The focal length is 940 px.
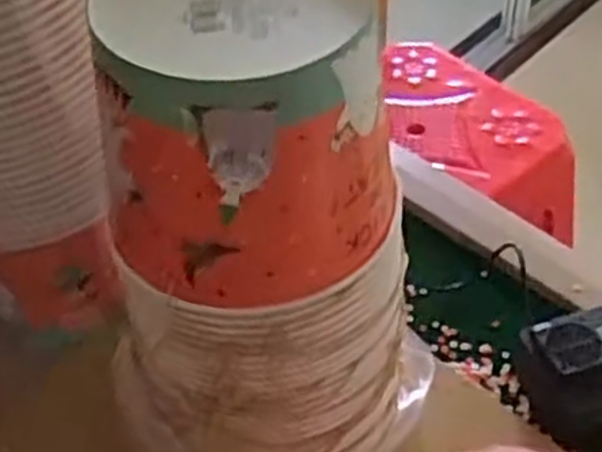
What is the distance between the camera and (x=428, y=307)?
2.409ft

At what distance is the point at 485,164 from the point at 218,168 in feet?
2.37

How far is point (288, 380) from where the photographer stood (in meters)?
0.52

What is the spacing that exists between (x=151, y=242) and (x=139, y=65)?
103 millimetres

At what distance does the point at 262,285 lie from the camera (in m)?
0.46

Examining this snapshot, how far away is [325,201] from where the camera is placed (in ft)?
1.46

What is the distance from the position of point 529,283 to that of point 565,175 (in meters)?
0.39

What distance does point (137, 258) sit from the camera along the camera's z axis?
1.562 feet

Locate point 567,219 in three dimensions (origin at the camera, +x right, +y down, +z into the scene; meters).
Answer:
(0.323, -0.008, 1.117)

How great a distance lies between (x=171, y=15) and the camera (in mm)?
431

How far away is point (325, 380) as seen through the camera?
1.761 feet

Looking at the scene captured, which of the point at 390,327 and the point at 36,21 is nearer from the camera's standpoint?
the point at 36,21

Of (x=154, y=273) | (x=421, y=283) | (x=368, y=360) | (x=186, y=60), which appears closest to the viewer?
(x=186, y=60)

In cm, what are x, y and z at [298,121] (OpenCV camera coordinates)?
(-0.1, -4.5, 40.7)

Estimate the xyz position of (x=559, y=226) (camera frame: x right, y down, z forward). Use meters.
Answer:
(0.310, 0.000, 1.108)

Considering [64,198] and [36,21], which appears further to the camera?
[64,198]

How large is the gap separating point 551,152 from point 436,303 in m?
0.43

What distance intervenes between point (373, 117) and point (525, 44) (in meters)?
2.06

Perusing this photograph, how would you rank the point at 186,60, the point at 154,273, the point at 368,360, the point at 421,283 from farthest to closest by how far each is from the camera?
the point at 421,283
the point at 368,360
the point at 154,273
the point at 186,60

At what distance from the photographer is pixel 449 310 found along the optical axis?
0.73 m

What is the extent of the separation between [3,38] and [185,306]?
0.18 meters

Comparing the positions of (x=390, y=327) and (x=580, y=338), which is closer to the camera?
(x=390, y=327)

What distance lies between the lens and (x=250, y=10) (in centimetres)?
43.8
